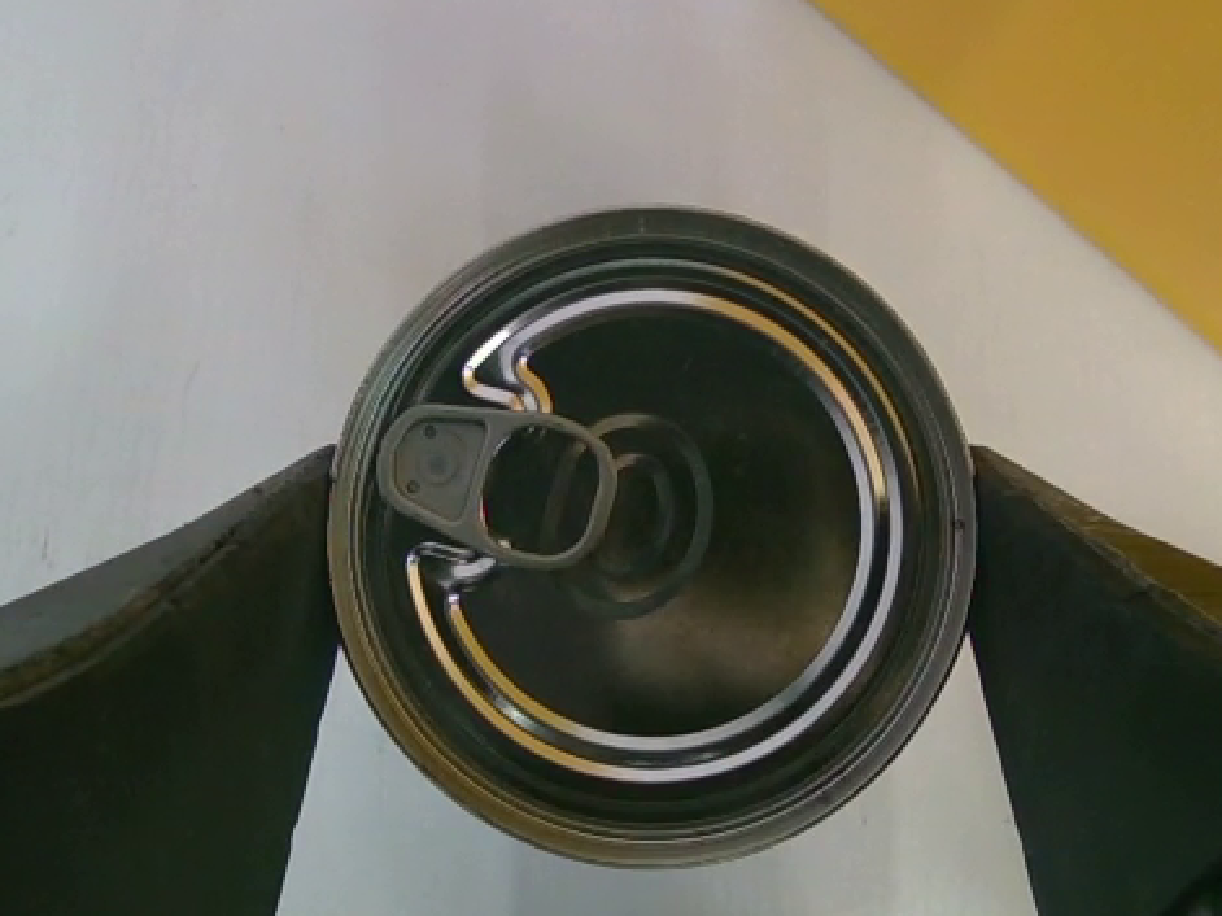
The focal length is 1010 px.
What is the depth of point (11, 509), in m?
0.242
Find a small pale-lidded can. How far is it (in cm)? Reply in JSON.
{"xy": [655, 507], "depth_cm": 13.3}
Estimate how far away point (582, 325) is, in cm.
13.5
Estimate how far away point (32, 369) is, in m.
0.249
